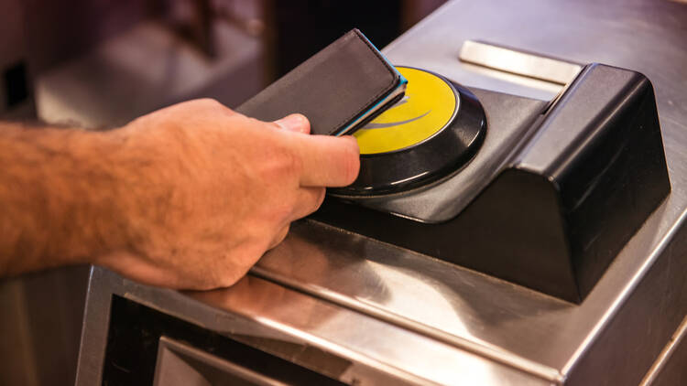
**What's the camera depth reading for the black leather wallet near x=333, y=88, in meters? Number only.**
0.677

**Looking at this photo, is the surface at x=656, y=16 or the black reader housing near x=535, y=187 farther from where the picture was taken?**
surface at x=656, y=16

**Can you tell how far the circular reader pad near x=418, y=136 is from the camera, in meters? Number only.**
0.680

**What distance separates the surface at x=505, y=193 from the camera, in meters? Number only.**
0.613

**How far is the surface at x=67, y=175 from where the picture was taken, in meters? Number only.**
0.604

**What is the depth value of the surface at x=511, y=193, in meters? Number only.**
0.611

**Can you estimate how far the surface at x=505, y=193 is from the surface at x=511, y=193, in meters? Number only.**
0.004

